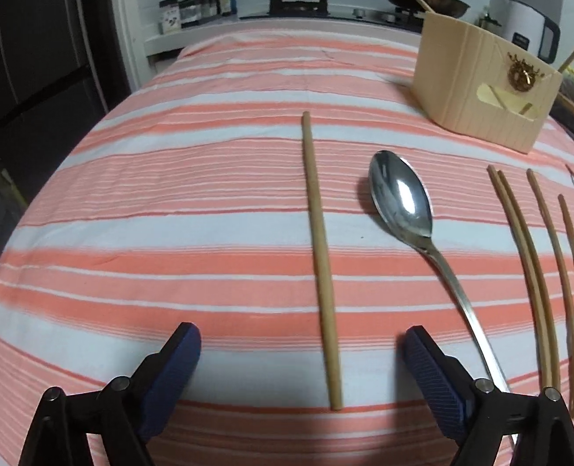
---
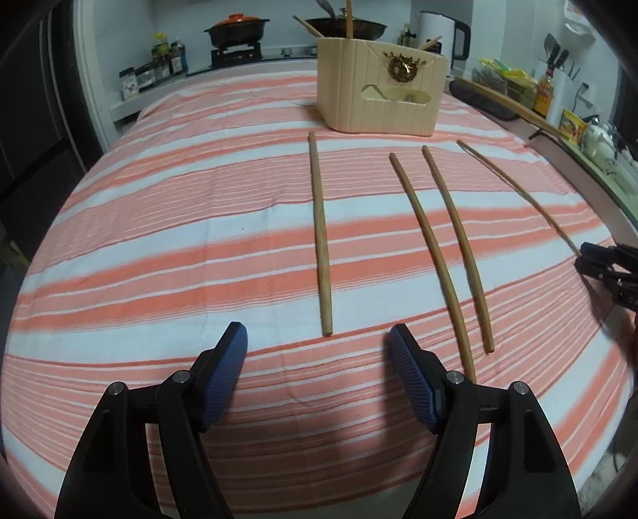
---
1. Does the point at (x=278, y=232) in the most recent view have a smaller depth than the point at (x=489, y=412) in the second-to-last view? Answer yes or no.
no
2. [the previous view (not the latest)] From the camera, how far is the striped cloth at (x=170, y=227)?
roughly 15.4 cm
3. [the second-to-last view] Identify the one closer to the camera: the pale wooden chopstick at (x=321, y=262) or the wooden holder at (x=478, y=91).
the pale wooden chopstick
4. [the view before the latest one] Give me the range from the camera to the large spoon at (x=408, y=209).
roughly 14.0 cm
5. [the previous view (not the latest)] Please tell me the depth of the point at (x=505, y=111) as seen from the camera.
roughly 20.0 cm
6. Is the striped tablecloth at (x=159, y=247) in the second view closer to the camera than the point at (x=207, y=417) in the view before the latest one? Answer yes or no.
no
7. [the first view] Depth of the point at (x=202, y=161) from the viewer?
roughly 19.6 cm
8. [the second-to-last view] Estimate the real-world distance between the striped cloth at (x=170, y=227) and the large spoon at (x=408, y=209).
roughly 13.8 cm
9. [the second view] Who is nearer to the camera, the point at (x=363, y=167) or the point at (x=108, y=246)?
the point at (x=108, y=246)
